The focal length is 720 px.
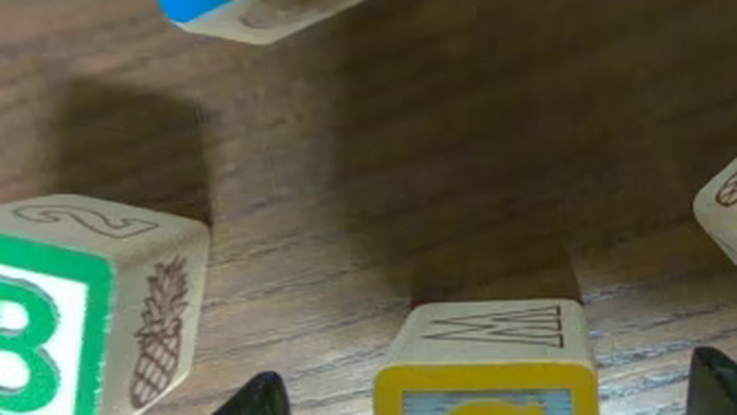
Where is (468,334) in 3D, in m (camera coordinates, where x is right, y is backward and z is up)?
(0.015, -0.105, -0.018)

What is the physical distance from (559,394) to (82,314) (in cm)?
6.6

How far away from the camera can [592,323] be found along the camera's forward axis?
0.119m

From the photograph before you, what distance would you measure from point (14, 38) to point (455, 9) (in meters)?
0.080

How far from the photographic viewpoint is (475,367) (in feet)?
0.306

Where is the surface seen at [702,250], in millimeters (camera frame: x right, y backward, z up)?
(56, -113, -7)

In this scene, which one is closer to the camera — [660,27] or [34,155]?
[660,27]

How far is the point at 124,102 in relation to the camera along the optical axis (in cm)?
13.4

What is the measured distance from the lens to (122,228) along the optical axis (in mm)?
119

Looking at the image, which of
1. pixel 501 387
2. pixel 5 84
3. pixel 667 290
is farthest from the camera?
pixel 5 84

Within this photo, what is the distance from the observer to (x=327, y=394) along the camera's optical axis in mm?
132

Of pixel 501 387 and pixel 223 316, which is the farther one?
pixel 223 316

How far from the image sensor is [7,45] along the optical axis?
138 millimetres

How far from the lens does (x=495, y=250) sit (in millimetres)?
121

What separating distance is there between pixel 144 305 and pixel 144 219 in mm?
19

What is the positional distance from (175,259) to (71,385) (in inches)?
0.91

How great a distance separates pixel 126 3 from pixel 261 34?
0.099 feet

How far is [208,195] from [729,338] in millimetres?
93

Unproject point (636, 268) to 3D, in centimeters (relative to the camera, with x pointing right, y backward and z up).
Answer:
(4.5, -11.6, -1.0)

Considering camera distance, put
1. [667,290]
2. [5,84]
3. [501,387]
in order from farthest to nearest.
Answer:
[5,84] > [667,290] > [501,387]

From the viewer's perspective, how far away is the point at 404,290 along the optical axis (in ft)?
0.413

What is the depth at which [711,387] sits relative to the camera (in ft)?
0.273

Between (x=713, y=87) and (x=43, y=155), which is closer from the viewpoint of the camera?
(x=713, y=87)
